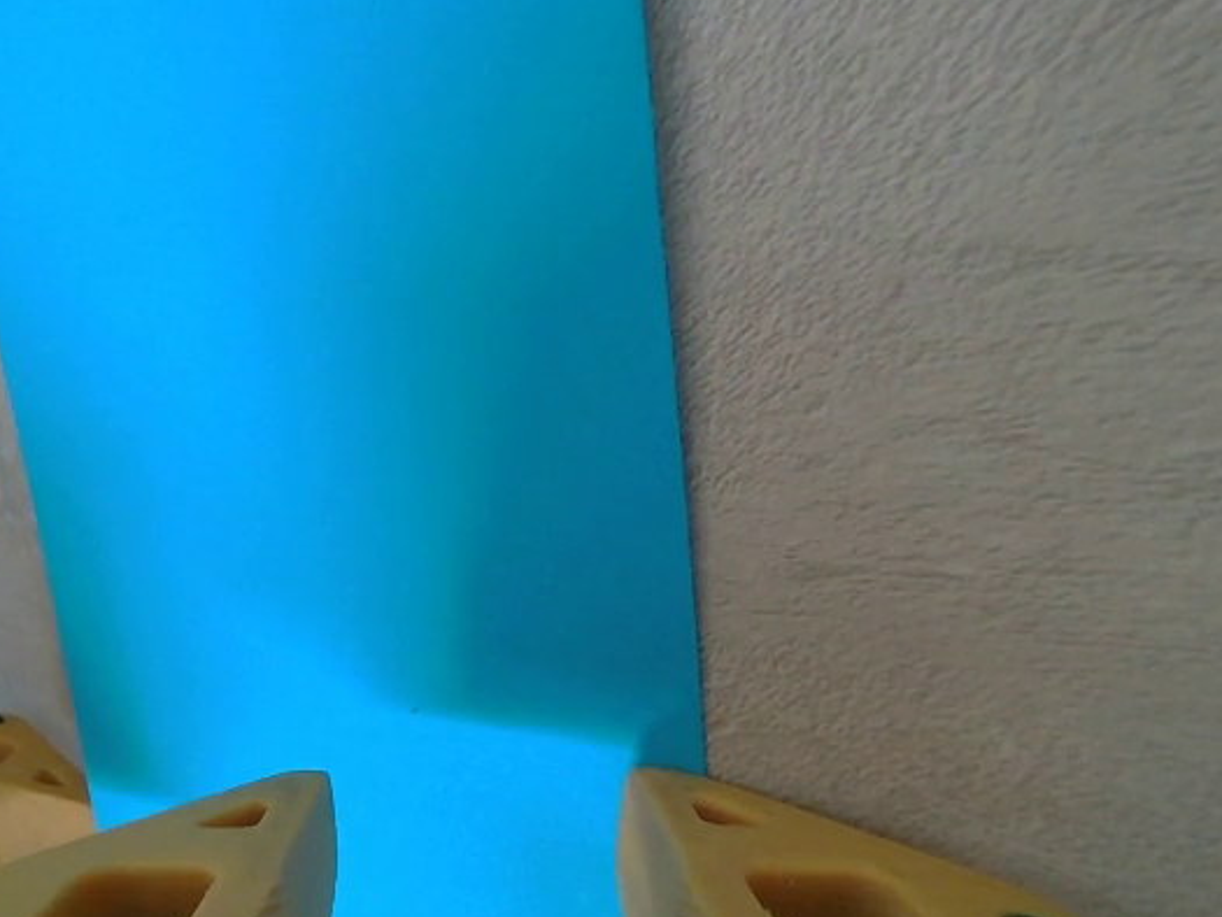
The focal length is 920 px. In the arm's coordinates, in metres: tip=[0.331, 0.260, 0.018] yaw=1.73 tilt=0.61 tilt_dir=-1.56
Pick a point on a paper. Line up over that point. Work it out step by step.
Paper: at (345, 322)
Where the gripper would land: (523, 770)
Error right in the image: about -0.021 m
Error up in the image: about 0.047 m
Image right, in the arm's axes = (cos(yaw), sin(yaw)) = (cos(1.73), sin(1.73)) = (-0.159, 0.987)
Image up, in the arm's axes = (-sin(yaw), cos(yaw)) = (-0.987, -0.159)
Move = error right * image right + error up * image up = -0.021 * (-0.159, 0.987) + 0.047 * (-0.987, -0.159) = (-0.043, -0.028) m
Goal = tip + move = (0.331, 0.260) + (-0.043, -0.028) = (0.288, 0.232) m
Length of the move = sqrt((-0.043)^2 + (-0.028)^2) = 0.051 m
Lined up already (within 0.02 m)? 0.051 >= 0.02, so no
